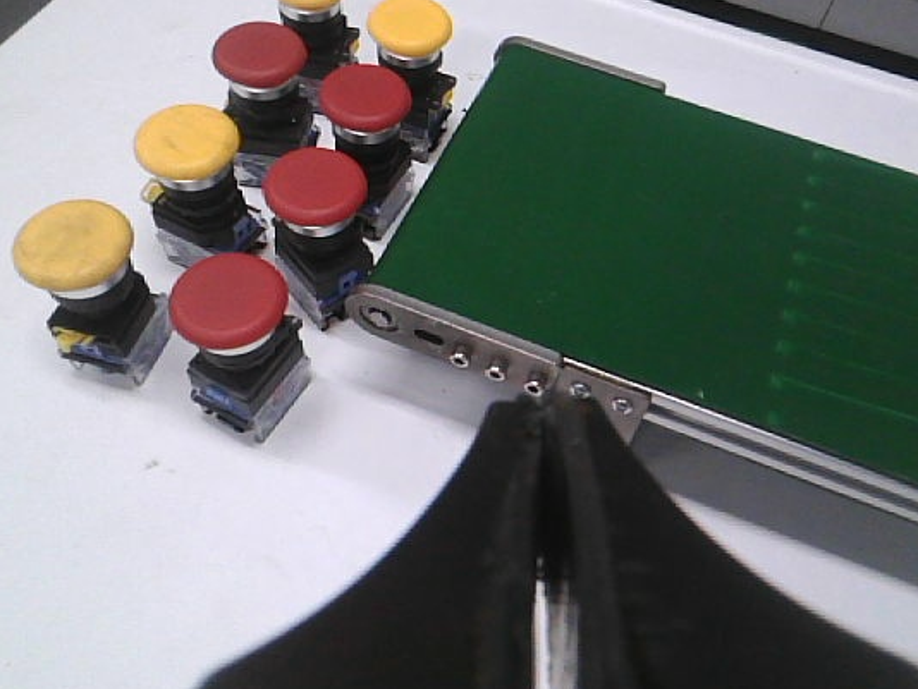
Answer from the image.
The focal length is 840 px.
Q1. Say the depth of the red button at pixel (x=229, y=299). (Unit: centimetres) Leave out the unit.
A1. 28.5

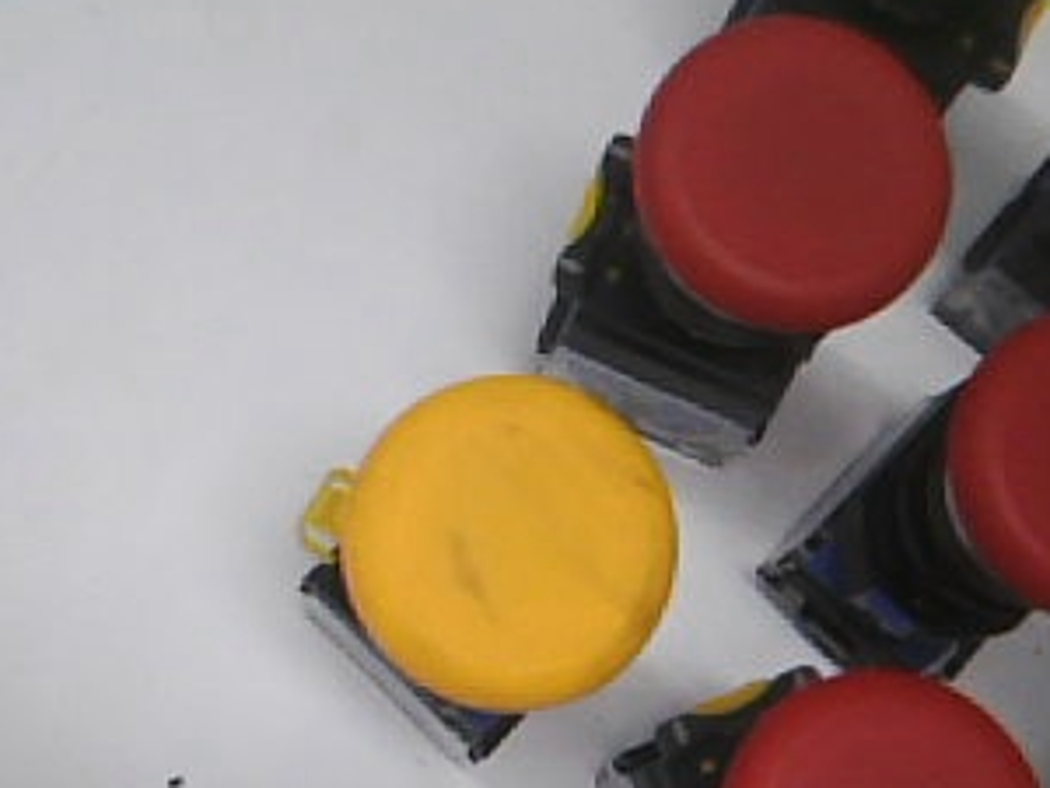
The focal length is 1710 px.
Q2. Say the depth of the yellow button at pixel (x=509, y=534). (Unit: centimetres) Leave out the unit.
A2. 19.6

